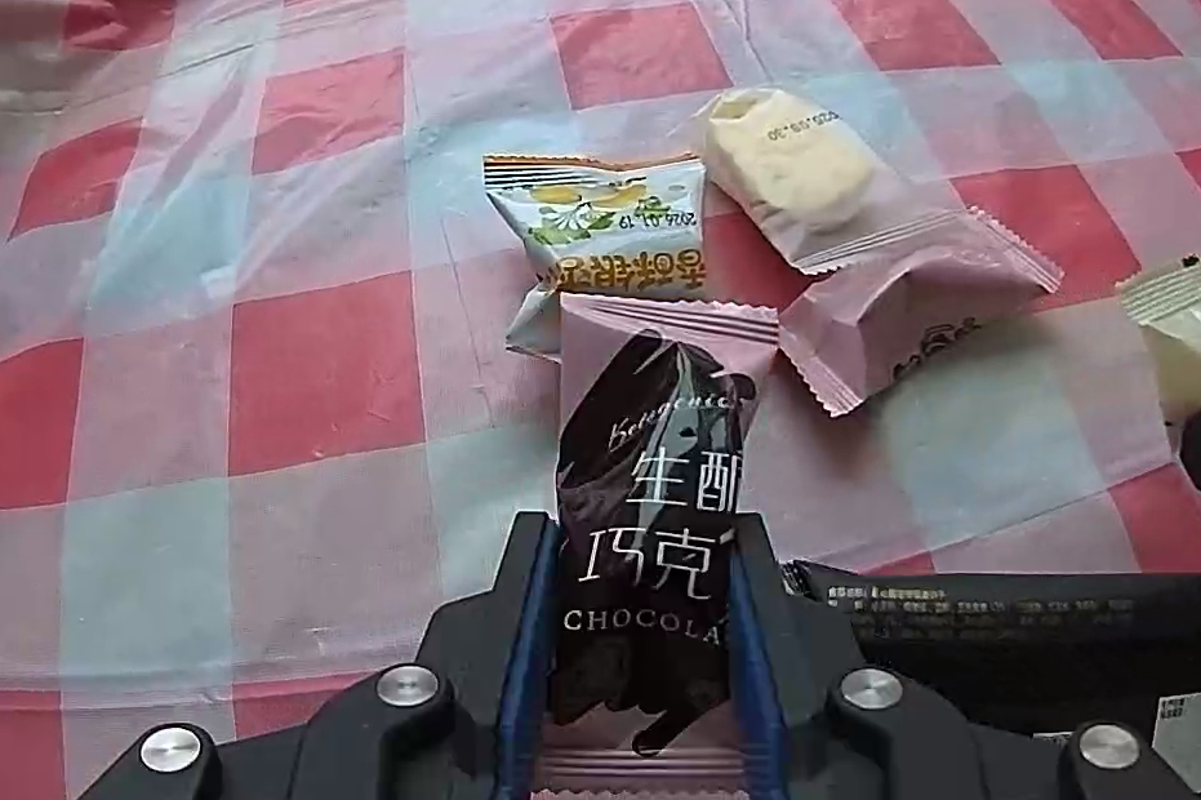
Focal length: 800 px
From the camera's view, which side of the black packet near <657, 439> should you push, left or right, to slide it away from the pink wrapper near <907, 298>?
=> right
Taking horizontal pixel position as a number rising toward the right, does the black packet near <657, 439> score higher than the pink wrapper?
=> no
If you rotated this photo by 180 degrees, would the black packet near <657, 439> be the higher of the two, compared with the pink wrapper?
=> yes
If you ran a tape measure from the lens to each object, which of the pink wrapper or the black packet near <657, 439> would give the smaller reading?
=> the black packet
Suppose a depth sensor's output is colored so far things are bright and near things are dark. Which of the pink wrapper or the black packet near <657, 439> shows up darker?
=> the black packet
